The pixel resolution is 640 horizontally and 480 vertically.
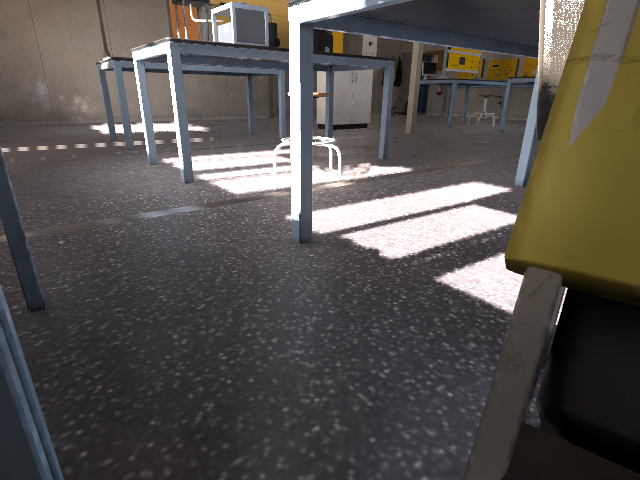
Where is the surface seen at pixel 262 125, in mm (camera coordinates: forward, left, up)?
(7419, 1124, 2238)

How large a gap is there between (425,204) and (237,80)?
7948 millimetres

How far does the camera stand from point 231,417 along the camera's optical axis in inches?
29.25

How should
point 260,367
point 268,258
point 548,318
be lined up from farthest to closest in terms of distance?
point 268,258 → point 260,367 → point 548,318

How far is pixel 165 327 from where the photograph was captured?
1.023 m

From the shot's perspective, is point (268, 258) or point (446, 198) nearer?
point (268, 258)

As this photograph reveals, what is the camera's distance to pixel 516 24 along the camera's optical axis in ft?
5.271

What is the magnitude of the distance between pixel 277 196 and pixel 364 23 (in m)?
1.111

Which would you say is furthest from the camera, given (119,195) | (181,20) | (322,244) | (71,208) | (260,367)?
(181,20)

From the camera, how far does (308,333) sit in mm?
1007

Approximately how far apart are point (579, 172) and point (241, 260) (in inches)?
54.98

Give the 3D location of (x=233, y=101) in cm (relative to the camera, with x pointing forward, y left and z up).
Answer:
(895.7, 204.1, 326.8)

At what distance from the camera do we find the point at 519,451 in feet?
0.269

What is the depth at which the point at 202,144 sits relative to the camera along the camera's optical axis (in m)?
4.608

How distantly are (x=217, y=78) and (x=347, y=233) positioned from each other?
319.77 inches

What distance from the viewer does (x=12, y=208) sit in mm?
987

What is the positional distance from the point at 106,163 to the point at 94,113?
5097 millimetres

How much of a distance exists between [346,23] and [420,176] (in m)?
1.699

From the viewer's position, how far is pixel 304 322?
41.52 inches

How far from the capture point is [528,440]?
82mm

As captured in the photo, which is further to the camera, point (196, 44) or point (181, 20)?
point (181, 20)

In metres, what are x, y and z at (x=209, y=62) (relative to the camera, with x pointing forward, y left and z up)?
(3.336, 0.971, 1.560)

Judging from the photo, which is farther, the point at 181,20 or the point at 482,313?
the point at 181,20
